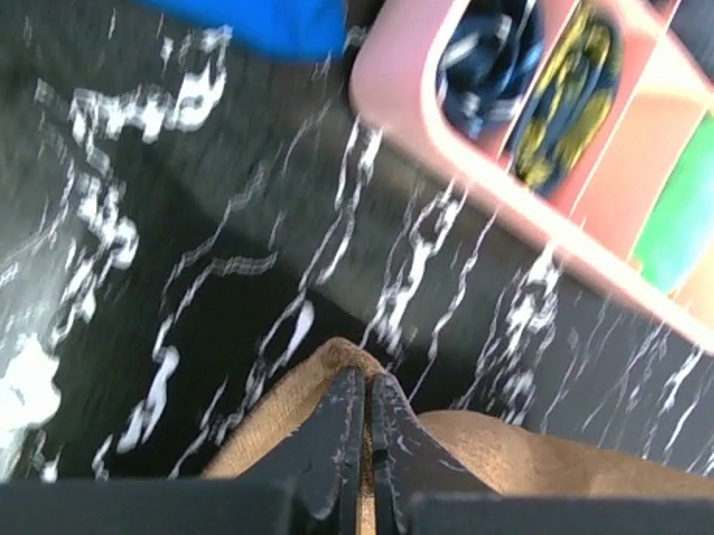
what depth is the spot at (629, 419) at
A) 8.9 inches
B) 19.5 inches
B)
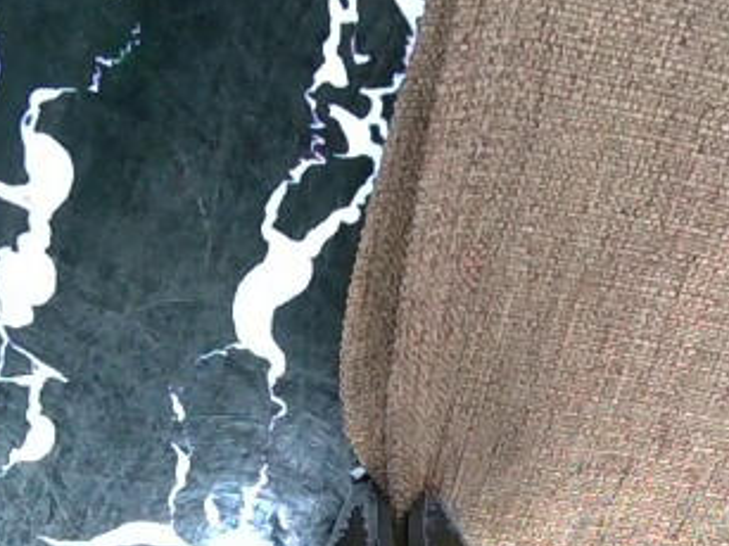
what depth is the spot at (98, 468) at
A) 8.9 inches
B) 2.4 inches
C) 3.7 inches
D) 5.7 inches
D)
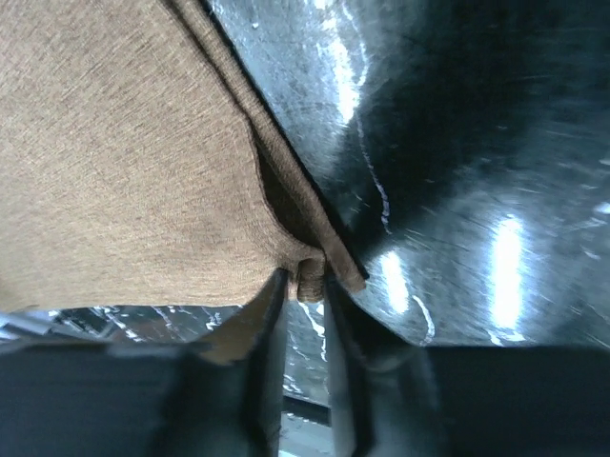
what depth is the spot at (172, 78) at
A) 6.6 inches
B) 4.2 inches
B)
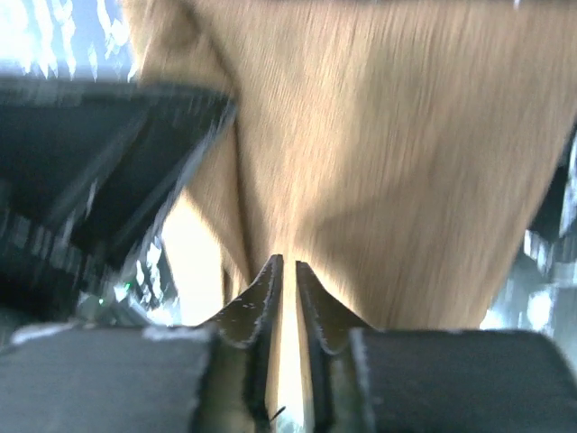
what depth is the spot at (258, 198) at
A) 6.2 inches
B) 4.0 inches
A)
